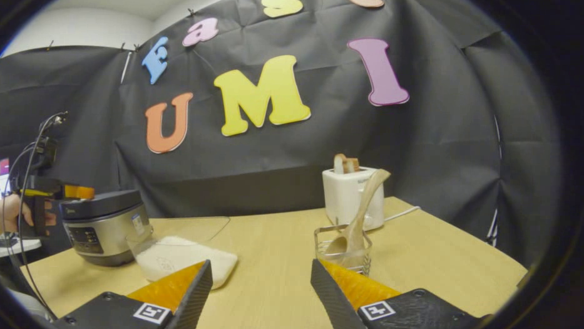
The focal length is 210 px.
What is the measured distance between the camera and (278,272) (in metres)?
0.328

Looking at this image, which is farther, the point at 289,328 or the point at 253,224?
the point at 253,224

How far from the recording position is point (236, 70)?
771 mm

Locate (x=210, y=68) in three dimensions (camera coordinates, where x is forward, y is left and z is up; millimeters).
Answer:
(810, 347, 520)

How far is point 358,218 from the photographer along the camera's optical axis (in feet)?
0.911

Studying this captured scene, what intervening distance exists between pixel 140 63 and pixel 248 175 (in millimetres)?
1207

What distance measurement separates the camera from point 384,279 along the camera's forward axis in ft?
0.849

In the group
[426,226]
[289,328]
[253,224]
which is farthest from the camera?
[253,224]

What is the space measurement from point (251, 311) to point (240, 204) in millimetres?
594

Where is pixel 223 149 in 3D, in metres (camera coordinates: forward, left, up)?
(0.780, 0.267, 0.073)

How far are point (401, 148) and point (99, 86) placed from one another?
1749 mm

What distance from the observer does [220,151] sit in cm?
78.2

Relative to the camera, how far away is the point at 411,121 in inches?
25.17

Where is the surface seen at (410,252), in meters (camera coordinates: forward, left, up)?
(0.326, -0.249, -0.183)

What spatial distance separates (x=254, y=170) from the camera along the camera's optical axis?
75.2 cm

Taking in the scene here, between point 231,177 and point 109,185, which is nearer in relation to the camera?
point 231,177

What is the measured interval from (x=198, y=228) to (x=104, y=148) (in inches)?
36.78

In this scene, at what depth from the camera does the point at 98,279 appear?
228 millimetres

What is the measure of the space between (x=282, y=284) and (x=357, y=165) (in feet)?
1.328

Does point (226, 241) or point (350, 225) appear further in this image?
point (226, 241)

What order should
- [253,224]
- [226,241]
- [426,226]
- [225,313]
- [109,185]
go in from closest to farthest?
1. [225,313]
2. [426,226]
3. [226,241]
4. [253,224]
5. [109,185]

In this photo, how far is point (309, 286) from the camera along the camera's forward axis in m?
0.274

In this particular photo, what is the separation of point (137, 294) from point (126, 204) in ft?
1.482
